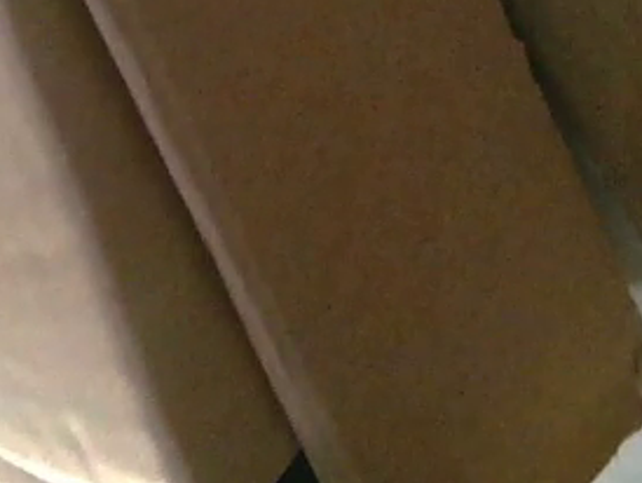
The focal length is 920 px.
1. Guess how far pixel [326, 26] is from the lens. (in millimetres) Tell me briefly.
Roughly 99 mm.
2. How much distance separates the camera from pixel [514, 99]? (in millimetres) Tell me briefly.
The depth is 116 mm.
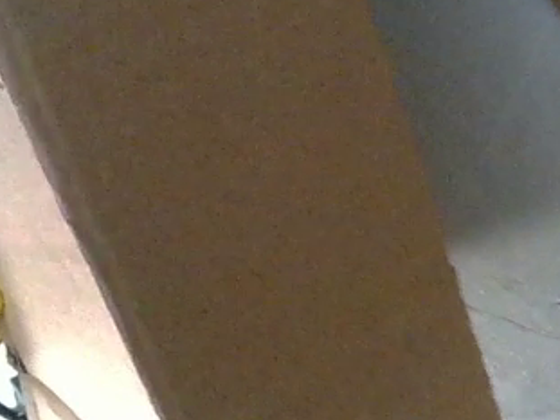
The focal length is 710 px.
3. Guess how far pixel [488, 103] is from the lens. (in millimetres) Tell me briefly.
Roughly 146 mm.
4. How much distance separates the camera from pixel [114, 119]? (in millimetres) Tell me briefly.
The depth is 83 mm.
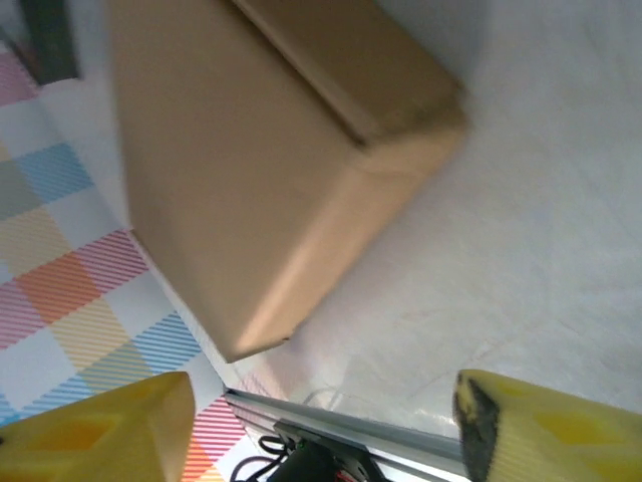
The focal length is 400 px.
5. Guess how far pixel [226, 248] is from the lens. (in millimetres) Tell me briefly.
Roughly 218 mm.
6. How much distance separates the camera from pixel [417, 287]? (in millimetres) Tell me briefly.
The depth is 209 mm.
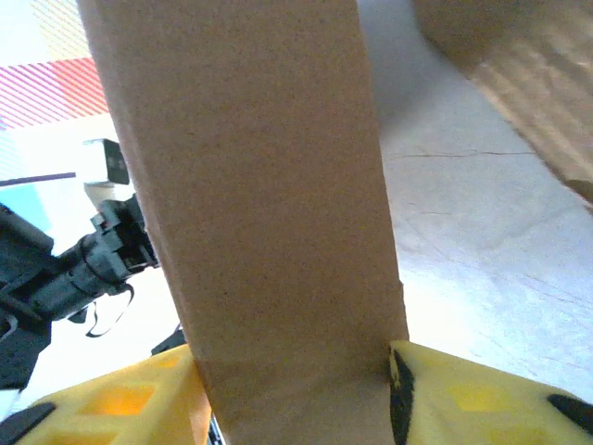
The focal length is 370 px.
7. Guess how far pixel [47, 28] is from the lens. (in millimetres) Tell me briefly.
Roughly 537 mm.
8. How much distance separates the camera from pixel [23, 235]? (in millimetres) Tell me briefly.
The depth is 305 mm.
